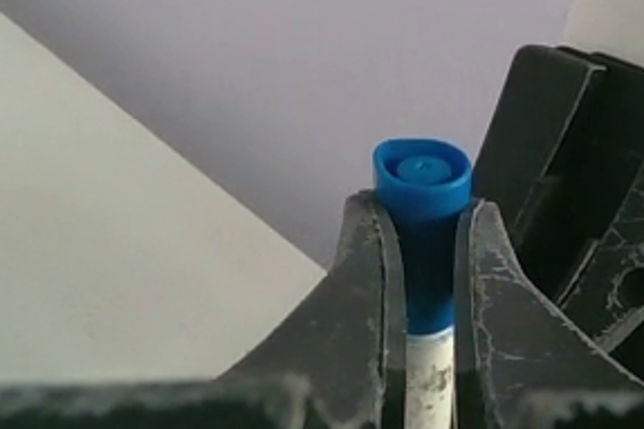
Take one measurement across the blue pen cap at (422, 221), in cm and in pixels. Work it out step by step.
Physical size ≈ 3.1 cm
Opposite edges: (422, 140), (422, 333)
Size in the image = 333 - 140 = 193 px
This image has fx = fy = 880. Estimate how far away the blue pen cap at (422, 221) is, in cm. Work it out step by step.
Depth = focal length × physical size / size in the image = 880 × 3.1 / 193 = 14.1 cm
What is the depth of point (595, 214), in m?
0.204
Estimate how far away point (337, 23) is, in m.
0.800
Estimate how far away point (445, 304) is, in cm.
14.0
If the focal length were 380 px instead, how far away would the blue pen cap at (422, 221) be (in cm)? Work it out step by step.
Depth = focal length × physical size / size in the image = 380 × 3.1 / 193 = 6.1 cm
